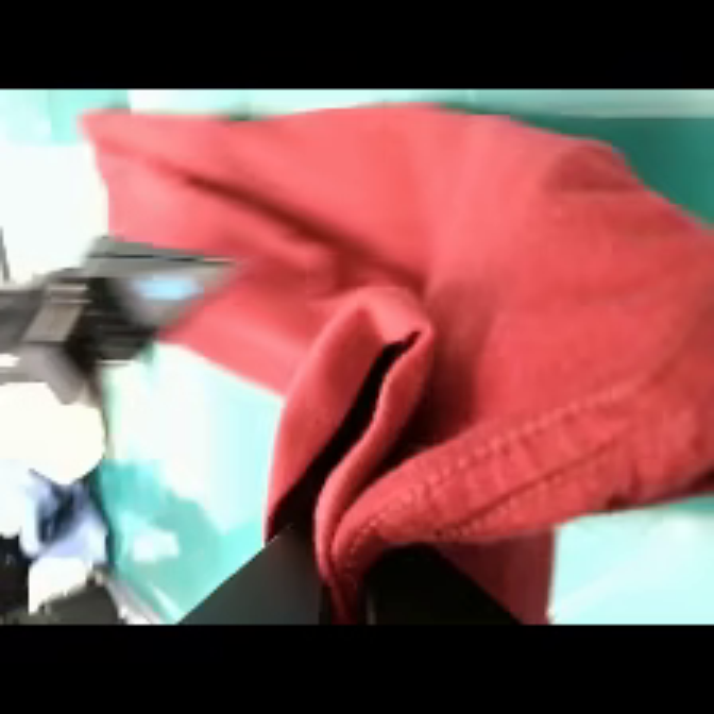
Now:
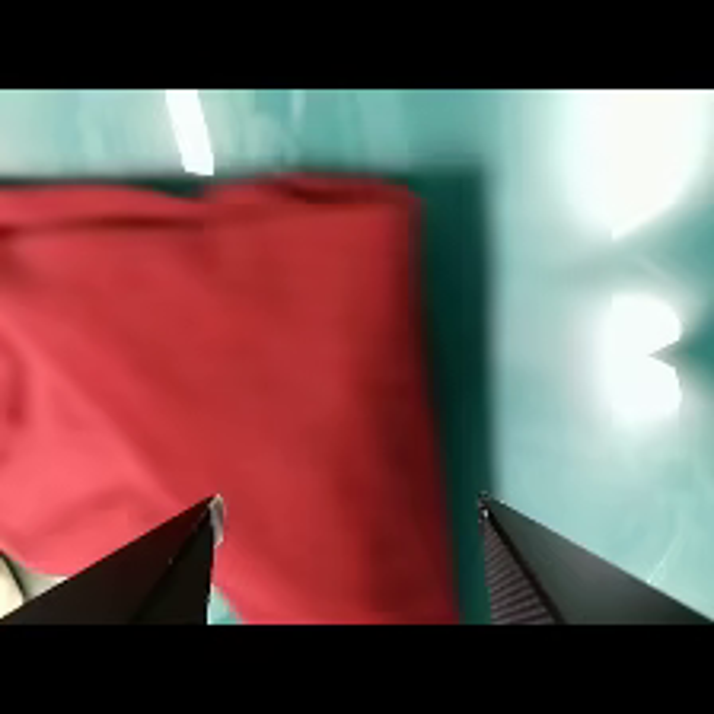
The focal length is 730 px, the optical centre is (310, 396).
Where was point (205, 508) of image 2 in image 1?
on the gripper
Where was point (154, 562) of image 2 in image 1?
on the gripper
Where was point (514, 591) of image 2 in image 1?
on the gripper
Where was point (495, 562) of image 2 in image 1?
on the gripper
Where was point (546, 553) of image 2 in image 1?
on the gripper
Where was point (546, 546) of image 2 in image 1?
on the gripper
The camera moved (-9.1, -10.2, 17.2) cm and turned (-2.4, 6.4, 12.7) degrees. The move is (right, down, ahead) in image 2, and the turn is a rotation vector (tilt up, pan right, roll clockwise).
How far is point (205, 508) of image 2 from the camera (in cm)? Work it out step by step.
In image 1: it moves with the camera, so can't triangulate
Depth by eye: about 15.6 cm
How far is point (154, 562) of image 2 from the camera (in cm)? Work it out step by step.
In image 1: it moves with the camera, so can't triangulate
Depth by eye: about 13.0 cm
